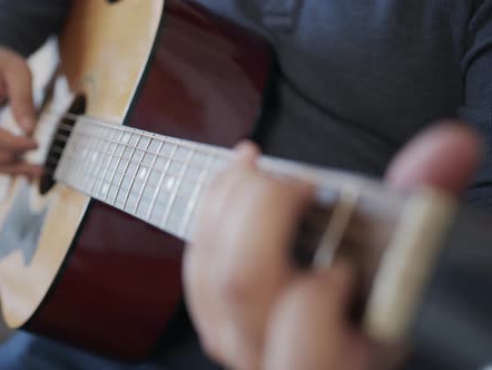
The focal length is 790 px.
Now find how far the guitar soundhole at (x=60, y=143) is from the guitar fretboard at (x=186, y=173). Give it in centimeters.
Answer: Best guess: 30.7cm.
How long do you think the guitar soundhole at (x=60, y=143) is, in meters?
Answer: Roughly 0.095m at its longest.
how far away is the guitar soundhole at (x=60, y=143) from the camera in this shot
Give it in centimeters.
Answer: I'd say 71.8cm.
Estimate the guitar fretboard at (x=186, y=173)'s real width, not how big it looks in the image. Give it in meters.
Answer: Around 0.056m across.
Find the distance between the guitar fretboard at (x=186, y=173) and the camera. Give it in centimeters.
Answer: Around 43.1cm.
